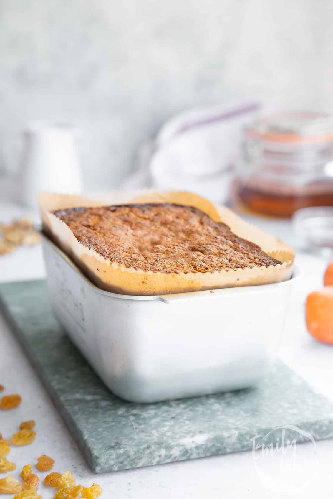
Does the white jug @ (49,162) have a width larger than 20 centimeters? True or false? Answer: False.
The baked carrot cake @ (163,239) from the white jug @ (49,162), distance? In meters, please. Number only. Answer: 0.463
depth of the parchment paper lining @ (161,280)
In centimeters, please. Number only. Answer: 59.5
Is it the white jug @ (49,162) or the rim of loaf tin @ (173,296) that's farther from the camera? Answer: white jug
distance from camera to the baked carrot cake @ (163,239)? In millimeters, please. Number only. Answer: 692
